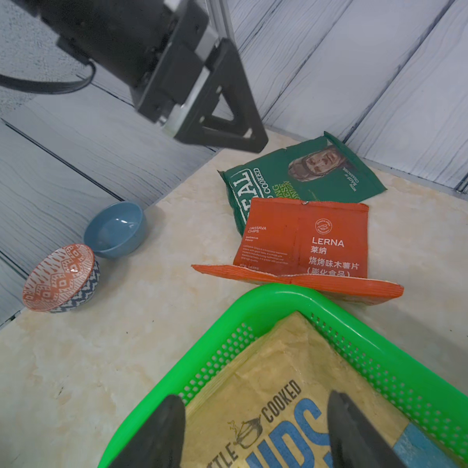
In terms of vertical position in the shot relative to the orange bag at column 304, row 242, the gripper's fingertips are further down.
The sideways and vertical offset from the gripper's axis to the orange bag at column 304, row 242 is 7 cm right and 9 cm down.
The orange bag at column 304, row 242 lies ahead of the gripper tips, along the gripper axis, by 31 cm.
